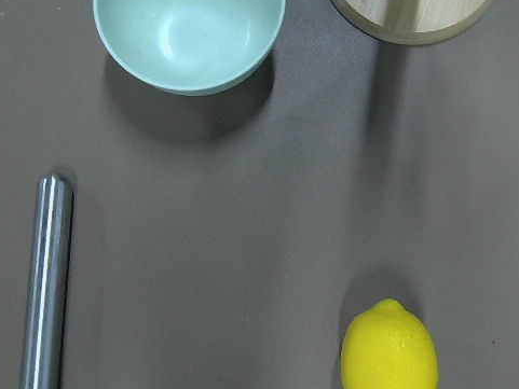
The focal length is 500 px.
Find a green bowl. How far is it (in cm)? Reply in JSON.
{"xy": [190, 24], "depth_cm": 39.8}
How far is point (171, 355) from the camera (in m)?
0.37
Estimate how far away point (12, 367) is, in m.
0.37
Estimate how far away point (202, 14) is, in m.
0.40
